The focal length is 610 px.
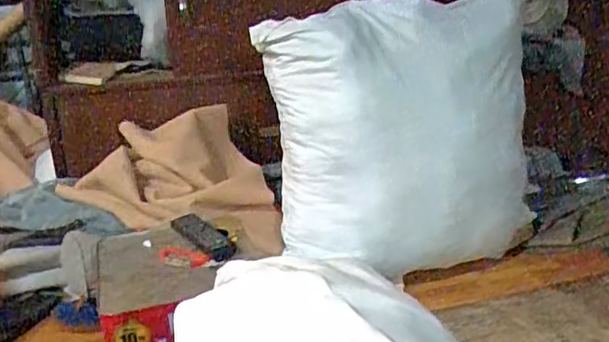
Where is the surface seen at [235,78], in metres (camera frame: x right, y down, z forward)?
(-0.146, -0.197, 1.281)

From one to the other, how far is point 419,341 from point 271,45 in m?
0.799

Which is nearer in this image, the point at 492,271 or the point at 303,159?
the point at 303,159

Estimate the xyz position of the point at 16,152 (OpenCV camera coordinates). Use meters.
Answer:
(-0.714, -0.047, 1.484)

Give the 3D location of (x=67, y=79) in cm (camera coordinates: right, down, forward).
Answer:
(-52.8, -20.3, 133.2)

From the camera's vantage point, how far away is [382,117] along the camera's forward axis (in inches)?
45.02

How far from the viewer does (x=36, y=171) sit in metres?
1.491

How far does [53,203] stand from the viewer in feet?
3.988

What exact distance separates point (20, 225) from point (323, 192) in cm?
63.7

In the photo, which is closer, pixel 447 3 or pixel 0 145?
pixel 447 3

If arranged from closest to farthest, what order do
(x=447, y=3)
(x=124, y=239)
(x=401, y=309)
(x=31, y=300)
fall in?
1. (x=401, y=309)
2. (x=124, y=239)
3. (x=447, y=3)
4. (x=31, y=300)

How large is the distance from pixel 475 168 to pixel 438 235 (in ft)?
0.505

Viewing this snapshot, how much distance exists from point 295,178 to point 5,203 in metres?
0.617

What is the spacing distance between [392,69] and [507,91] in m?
0.329

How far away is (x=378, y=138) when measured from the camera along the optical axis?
115.4cm

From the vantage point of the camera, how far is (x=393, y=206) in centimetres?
114.8

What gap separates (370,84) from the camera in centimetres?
112.0

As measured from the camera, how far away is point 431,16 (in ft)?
3.683

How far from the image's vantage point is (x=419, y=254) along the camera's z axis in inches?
49.39

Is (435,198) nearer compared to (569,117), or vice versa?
(435,198)

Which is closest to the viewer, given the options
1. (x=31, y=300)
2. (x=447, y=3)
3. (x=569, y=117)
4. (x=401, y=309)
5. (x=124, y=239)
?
(x=401, y=309)

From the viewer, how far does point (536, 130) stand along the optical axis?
1399 millimetres

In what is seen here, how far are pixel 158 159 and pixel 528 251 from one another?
81.7 cm
